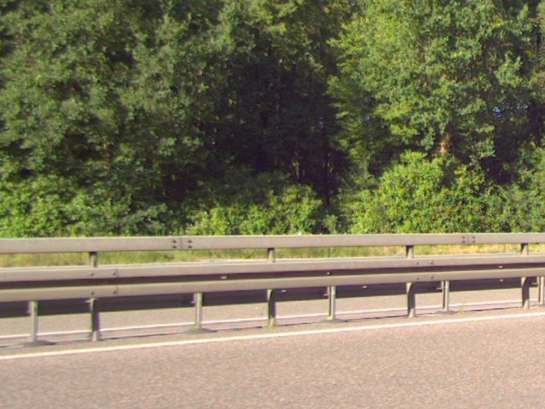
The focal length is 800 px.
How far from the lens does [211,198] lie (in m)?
36.4

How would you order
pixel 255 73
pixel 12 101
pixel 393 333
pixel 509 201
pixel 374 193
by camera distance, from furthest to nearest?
pixel 255 73
pixel 509 201
pixel 374 193
pixel 12 101
pixel 393 333

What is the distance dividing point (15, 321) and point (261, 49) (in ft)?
111

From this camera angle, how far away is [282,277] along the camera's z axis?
32.6 ft

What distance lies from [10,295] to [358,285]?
213 inches

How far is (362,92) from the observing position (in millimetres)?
40339

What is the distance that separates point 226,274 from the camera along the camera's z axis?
9.79 metres

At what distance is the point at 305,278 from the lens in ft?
33.0

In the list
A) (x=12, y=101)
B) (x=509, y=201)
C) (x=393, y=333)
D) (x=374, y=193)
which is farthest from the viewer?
(x=509, y=201)

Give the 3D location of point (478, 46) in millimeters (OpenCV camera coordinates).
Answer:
(9445, -7078, 36023)

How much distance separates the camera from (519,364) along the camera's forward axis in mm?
6857

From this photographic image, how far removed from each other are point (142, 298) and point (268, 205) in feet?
76.6

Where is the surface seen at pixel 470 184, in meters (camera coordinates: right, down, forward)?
(9.19, -0.90, 36.52)

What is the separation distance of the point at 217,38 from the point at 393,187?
31.7 feet

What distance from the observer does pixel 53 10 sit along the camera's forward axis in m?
31.5

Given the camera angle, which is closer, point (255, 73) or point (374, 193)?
point (374, 193)

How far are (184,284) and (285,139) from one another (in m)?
36.8

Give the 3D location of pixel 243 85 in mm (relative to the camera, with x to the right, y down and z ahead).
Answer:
(-1363, -6184, 45152)

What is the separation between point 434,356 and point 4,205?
2955 centimetres

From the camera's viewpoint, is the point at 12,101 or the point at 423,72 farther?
the point at 423,72

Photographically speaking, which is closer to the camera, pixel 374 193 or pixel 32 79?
pixel 32 79

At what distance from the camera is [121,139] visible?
36149mm

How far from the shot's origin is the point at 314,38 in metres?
46.6
